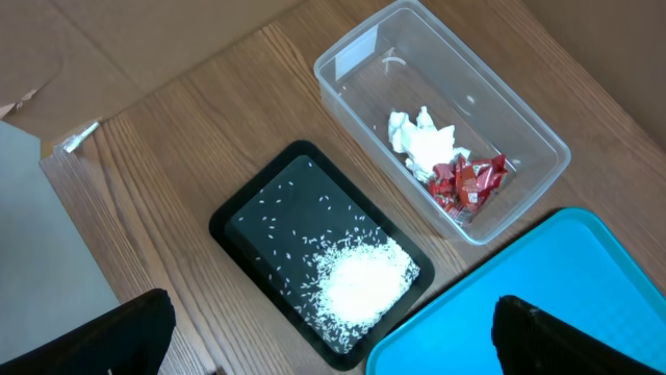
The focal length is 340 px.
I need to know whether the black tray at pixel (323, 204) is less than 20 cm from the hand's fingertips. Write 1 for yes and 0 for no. 0
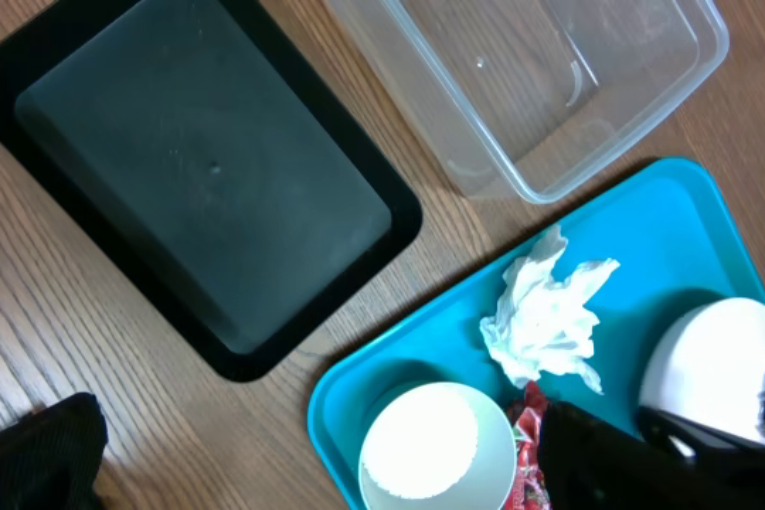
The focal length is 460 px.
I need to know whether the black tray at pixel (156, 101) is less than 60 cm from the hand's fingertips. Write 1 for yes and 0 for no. 1
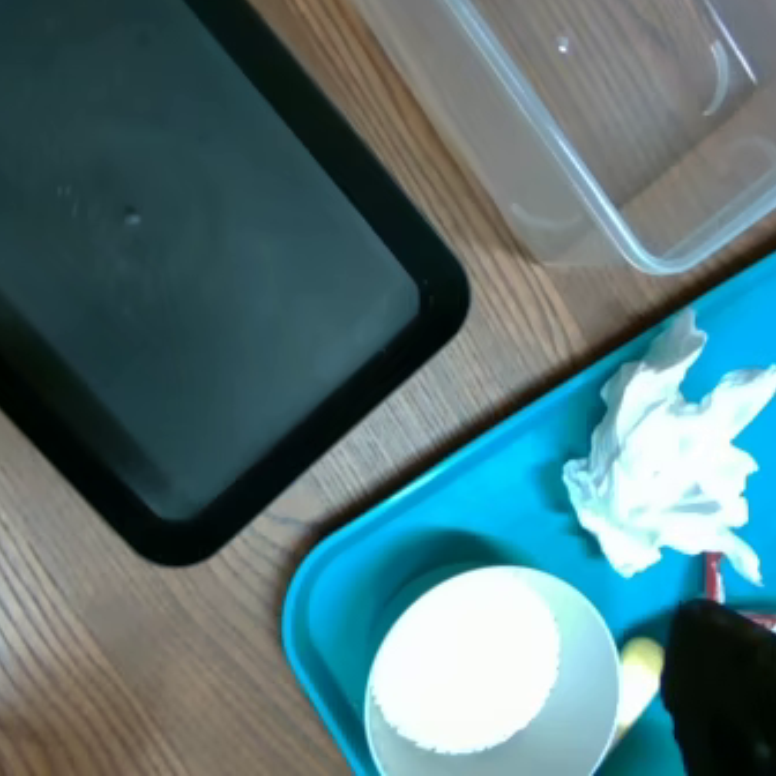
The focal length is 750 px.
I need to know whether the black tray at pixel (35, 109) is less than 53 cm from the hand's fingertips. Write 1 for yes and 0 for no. 1
